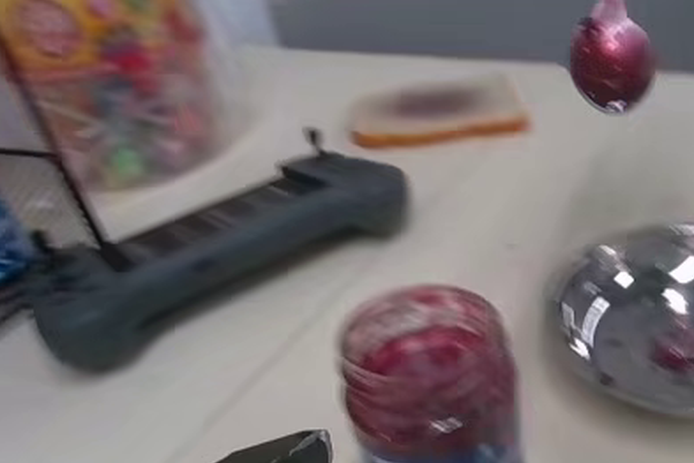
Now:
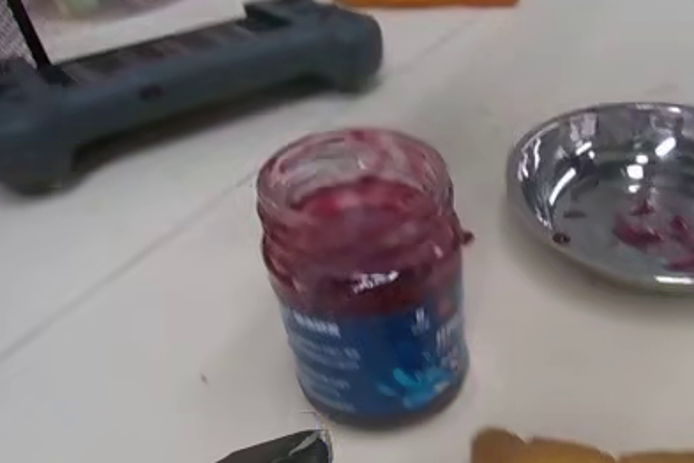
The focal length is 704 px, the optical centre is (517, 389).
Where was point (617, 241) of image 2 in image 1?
[655, 367]
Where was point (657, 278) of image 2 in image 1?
out of view
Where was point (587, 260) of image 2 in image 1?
[633, 399]
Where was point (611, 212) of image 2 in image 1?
[647, 338]
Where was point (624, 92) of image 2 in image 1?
[636, 212]
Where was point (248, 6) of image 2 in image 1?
[284, 167]
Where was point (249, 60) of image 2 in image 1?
[290, 223]
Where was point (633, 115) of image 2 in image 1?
[655, 242]
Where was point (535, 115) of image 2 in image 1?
[559, 244]
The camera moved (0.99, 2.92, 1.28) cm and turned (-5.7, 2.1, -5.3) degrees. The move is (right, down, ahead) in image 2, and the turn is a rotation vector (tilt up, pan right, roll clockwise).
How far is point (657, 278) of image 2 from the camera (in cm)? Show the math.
Match in image 1: out of view, so can't triangulate
Estimated depth ≈ 26.3 cm
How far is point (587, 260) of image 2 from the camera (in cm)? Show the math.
Match in image 1: (633, 399)
Lens distortion: small
Without the rotation = (633, 399) rotated by (5.7, -2.1, 5.3) degrees = (609, 339)
Parallax in y = 339 − 260 = 79 px
Pixels from centre = 339 − 389 = -50 px
Depth = (focal length × move down − pixels from centre × move ahead) / parallax = (704 × 2.92 − (-50) × 1.28) / 79 = (2055.68 − (-64)) / 79 = 2119.68 / 79 = 26.8 cm
